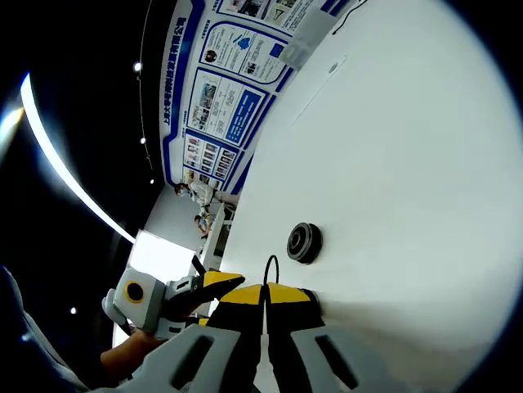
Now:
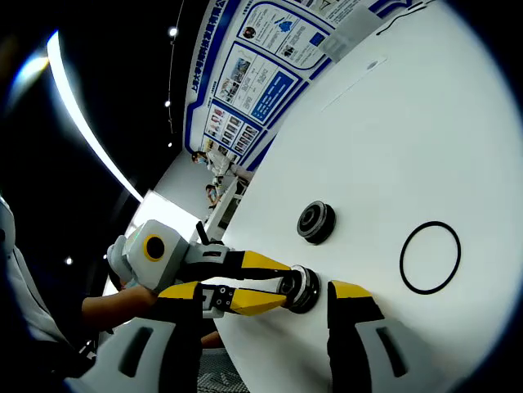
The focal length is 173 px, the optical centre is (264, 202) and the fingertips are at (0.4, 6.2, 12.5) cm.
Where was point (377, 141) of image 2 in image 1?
[349, 149]
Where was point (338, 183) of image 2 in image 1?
[319, 200]
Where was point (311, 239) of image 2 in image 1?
[302, 260]
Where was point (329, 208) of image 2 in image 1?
[314, 227]
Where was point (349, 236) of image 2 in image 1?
[337, 251]
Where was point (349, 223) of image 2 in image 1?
[335, 239]
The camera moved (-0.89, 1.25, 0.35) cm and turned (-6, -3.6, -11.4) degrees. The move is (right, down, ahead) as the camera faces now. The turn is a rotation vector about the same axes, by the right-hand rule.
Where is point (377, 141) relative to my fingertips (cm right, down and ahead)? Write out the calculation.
Same point in image 1: (349, 149)
Lens distortion: too large to triangulate
Depth ≈ 15.5 cm
Right of the camera ≈ 12.7 cm
Down from the camera ≈ -6.9 cm
Offset = (right, down, depth) - fingertips = (12.7, -6.9, 15.5) - (0.4, 6.2, 12.5) = (12.3, -13.1, 3.0) cm
Between the fingers? no
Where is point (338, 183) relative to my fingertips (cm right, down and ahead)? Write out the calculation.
Same point in image 1: (319, 200)
Lens distortion: too large to triangulate
Depth ≈ 19.1 cm
Right of the camera ≈ 8.8 cm
Down from the camera ≈ -2.3 cm
Offset = (right, down, depth) - fingertips = (8.8, -2.3, 19.1) - (0.4, 6.2, 12.5) = (8.4, -8.5, 6.6) cm
Between the fingers? no
